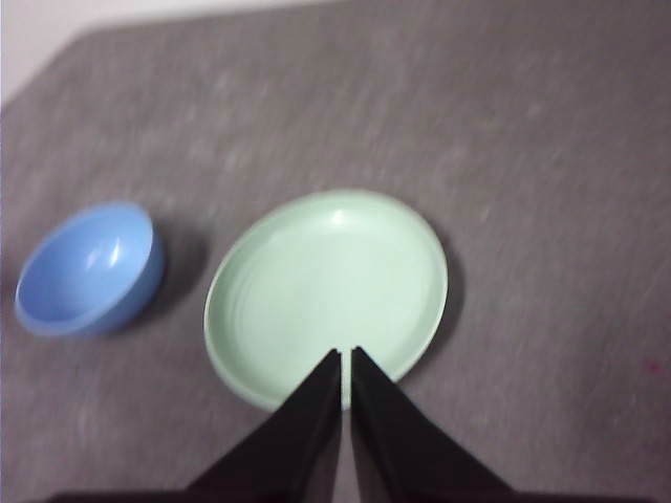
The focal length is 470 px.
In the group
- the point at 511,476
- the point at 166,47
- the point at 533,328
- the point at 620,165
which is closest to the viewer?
the point at 511,476

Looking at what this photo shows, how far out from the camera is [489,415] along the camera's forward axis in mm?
315

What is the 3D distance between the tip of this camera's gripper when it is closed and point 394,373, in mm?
217

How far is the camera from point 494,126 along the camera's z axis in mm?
472

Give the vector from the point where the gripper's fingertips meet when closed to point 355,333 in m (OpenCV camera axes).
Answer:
(0.009, 0.037, 0.252)

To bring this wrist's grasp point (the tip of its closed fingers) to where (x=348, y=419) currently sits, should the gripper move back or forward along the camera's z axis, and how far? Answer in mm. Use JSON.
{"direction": "forward", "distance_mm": 213}

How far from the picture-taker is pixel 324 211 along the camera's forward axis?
44.4cm

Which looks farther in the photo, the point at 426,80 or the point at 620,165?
the point at 426,80

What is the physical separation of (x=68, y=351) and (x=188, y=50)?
50.0 cm

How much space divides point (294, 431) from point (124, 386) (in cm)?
37.8

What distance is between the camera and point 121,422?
384mm

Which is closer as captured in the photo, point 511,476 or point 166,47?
point 511,476

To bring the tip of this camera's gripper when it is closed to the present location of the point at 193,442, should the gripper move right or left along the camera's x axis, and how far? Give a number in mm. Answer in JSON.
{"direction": "left", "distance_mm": 114}

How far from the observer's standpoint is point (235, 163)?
54.2 cm

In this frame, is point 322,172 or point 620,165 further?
point 322,172

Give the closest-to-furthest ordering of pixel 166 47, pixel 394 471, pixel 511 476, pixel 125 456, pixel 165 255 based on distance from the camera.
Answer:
pixel 394 471 < pixel 511 476 < pixel 125 456 < pixel 165 255 < pixel 166 47

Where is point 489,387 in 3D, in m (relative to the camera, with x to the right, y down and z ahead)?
(0.100, 0.094, 0.326)

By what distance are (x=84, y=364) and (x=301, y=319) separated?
20.6 centimetres

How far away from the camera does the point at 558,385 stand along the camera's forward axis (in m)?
0.316

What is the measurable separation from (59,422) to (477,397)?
0.341 m

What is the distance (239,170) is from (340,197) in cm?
15.5

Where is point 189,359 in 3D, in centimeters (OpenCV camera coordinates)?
(-13.1, 9.4, 40.3)

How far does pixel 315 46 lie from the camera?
2.115 feet

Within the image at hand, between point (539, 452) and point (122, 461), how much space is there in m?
0.301

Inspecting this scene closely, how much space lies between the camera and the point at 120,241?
0.483 metres

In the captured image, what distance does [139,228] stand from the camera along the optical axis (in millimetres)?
455

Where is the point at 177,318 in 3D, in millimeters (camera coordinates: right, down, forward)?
(-152, 62, 433)
